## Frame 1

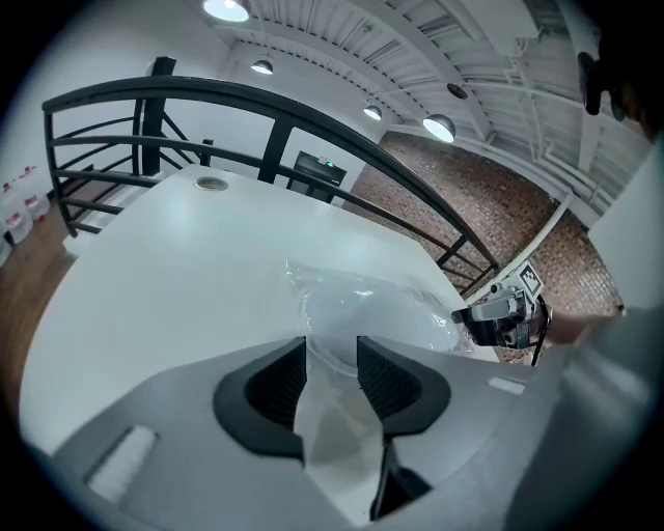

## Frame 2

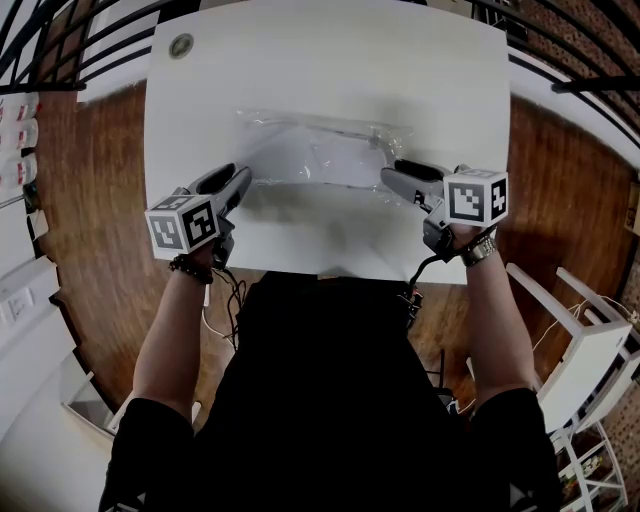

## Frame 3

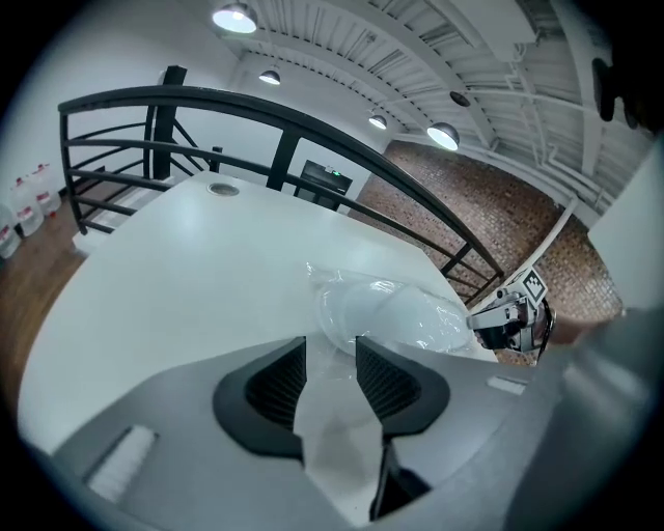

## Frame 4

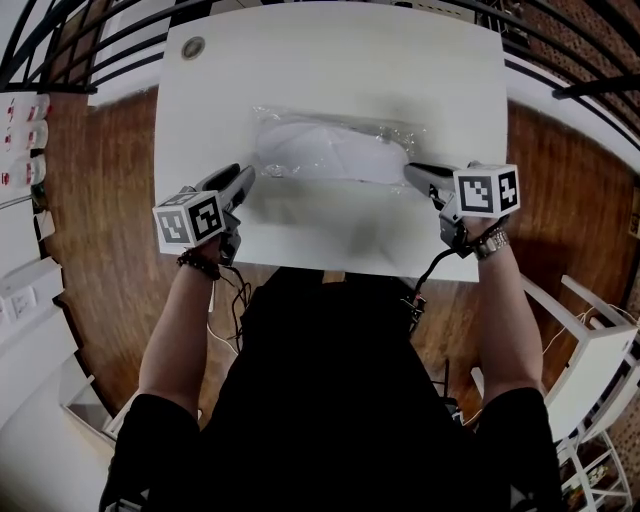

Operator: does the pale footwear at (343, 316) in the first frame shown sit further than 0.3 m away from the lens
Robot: no
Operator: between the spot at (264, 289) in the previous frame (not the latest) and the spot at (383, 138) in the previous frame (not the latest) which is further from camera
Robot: the spot at (383, 138) in the previous frame (not the latest)
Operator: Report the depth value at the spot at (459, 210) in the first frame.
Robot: roughly 2.5 m
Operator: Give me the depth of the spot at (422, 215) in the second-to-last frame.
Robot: roughly 3.4 m
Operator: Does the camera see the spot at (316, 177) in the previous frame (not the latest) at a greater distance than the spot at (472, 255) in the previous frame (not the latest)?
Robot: yes
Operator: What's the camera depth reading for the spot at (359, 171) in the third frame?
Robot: roughly 5.2 m
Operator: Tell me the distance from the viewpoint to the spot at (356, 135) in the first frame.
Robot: roughly 0.5 m
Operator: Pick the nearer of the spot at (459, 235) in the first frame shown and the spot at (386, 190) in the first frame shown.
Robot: the spot at (459, 235) in the first frame shown
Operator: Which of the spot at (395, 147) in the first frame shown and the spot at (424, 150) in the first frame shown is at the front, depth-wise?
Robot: the spot at (424, 150) in the first frame shown
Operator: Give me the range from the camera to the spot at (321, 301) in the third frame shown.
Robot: roughly 0.2 m
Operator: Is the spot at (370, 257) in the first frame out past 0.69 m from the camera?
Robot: no
